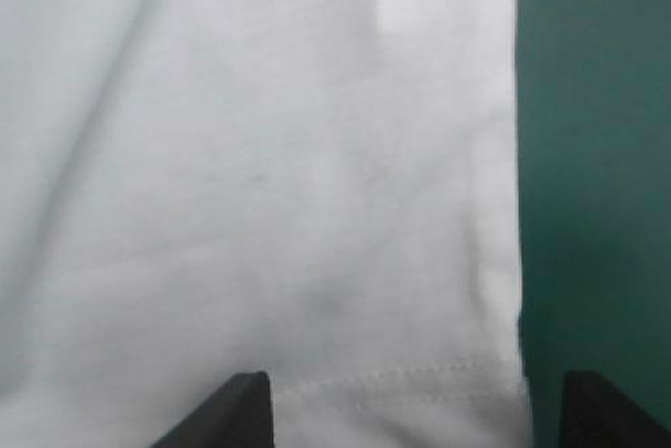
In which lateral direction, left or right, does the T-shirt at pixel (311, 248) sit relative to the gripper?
left

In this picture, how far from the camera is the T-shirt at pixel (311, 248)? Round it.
13 cm

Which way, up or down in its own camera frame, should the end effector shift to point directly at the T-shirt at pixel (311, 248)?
up

